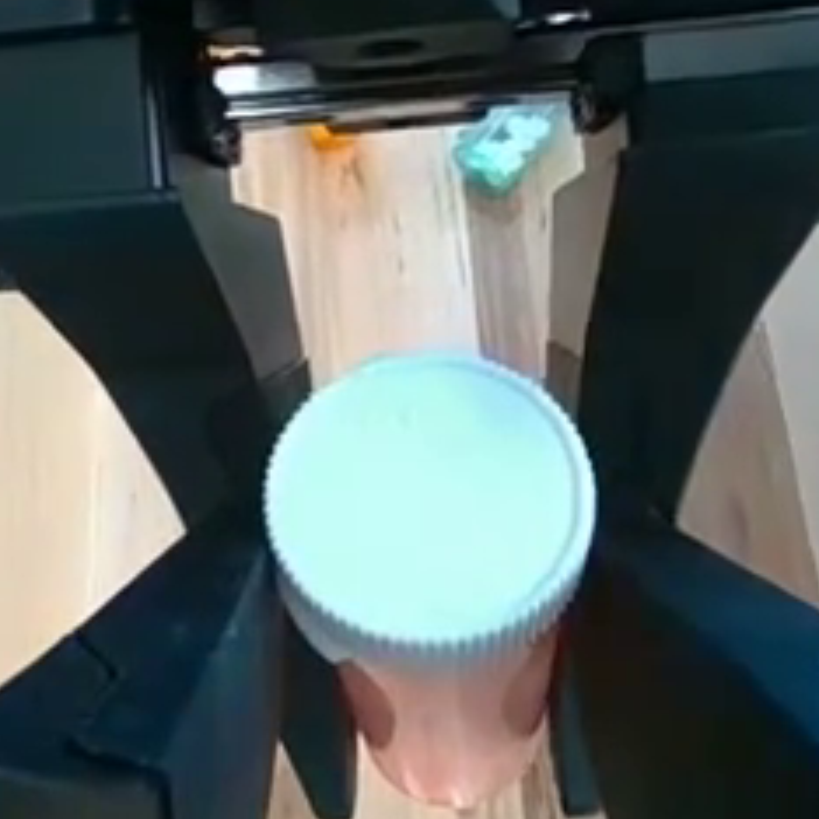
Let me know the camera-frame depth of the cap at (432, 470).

8.9 cm

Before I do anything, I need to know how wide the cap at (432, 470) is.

2.5 cm

